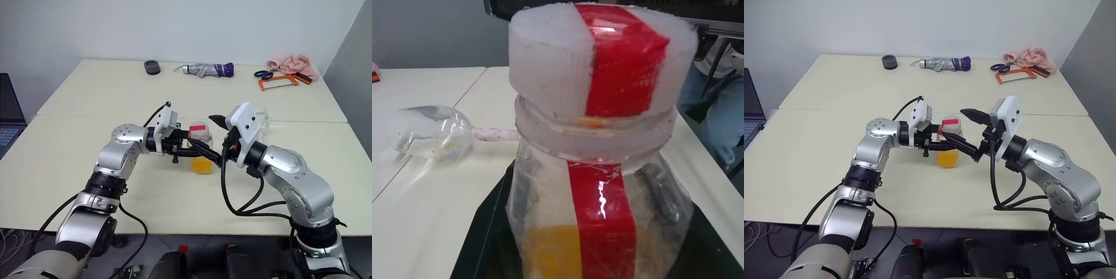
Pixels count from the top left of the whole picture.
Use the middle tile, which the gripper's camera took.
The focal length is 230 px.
Question: What's nearer the camera in this picture, the surface at x=454, y=182 or the surface at x=610, y=66? Tell me briefly.
Answer: The surface at x=610, y=66 is the nearer one.

Question: What's nearer the camera in this picture, the surface at x=723, y=230 or the surface at x=559, y=60? Tell me briefly.
Answer: The surface at x=559, y=60 is the nearer one.

Question: Say how far the surface at x=417, y=216 is from the surface at x=454, y=182. I need it in cm. Tell me briefly.
Answer: Just about 5.1 centimetres.

Question: Along the viewing direction, how far away is the surface at x=728, y=200 in cm? Tell me briefly.
Answer: The depth is 23.7 centimetres.

Question: distance from camera to the surface at x=417, y=216 in cm? Tell me briefly.
Answer: Depth: 23.7 centimetres.

Question: So how far away from us is the surface at x=388, y=217 in this picture in cm? Tell me briefly.
Answer: Roughly 23.8 centimetres from the viewpoint.

Question: Estimate the real-world distance between the surface at x=728, y=200 and the surface at x=610, y=66. I need it in cm. Tell me briefly.
Answer: I get 25.0 centimetres.

